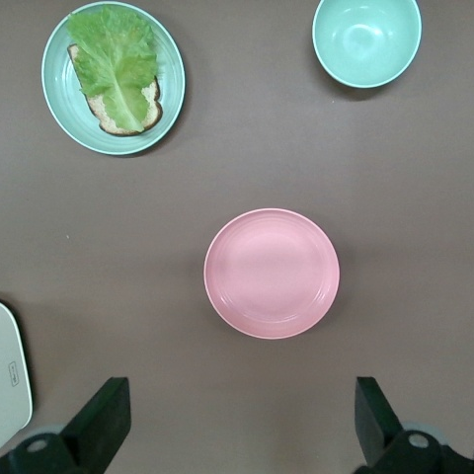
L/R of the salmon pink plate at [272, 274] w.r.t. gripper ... Right.
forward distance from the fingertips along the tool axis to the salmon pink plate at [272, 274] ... 41.9 centimetres.
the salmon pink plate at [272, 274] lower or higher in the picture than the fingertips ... Higher.
